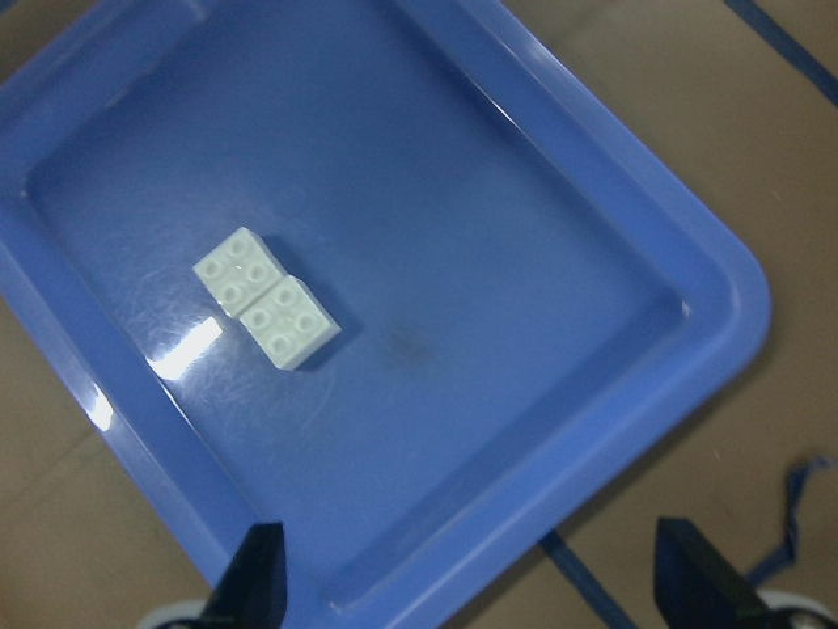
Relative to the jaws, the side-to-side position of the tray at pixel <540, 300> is 4.2 centimetres right.
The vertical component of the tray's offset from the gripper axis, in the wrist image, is 5.2 centimetres up.
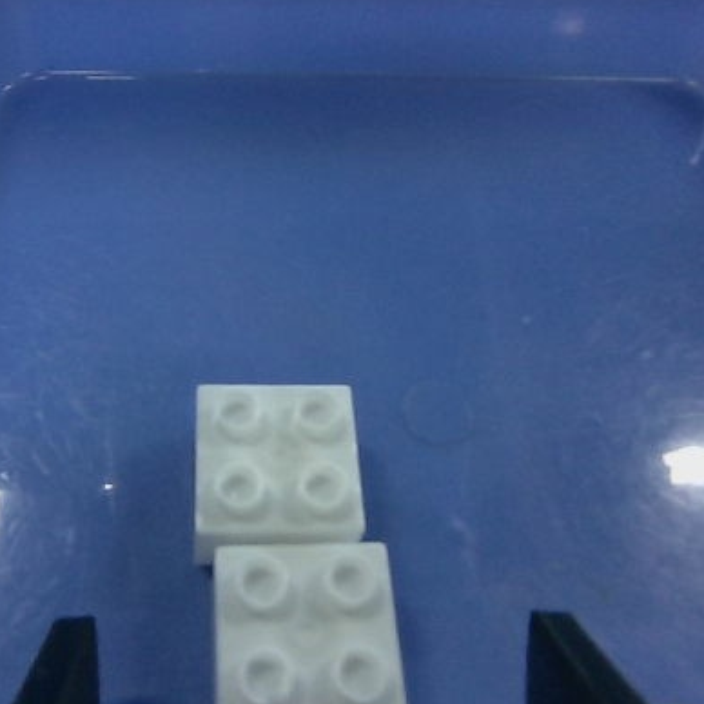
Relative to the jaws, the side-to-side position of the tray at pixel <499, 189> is 5.7 centimetres right.
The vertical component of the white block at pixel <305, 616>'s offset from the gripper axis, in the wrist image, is 1.0 centimetres up.
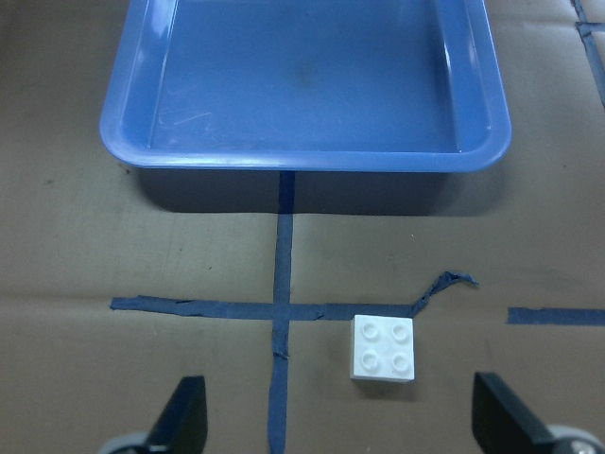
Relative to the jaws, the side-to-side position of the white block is 3.0 centimetres right.
